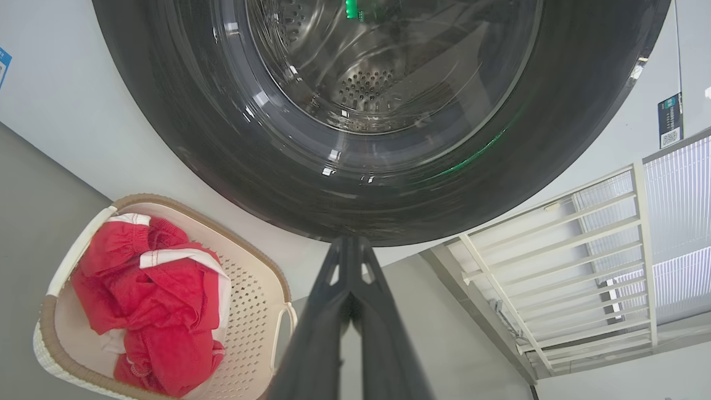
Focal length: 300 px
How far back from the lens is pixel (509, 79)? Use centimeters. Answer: roughly 30.2cm
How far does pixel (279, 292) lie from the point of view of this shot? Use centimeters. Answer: roughly 50.4cm
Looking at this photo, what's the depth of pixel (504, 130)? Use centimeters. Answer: roughly 31.8cm
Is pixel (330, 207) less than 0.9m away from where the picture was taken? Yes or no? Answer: yes
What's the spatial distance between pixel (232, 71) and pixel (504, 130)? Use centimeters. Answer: roughly 30.1cm
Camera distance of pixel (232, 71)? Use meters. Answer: roughly 0.324m
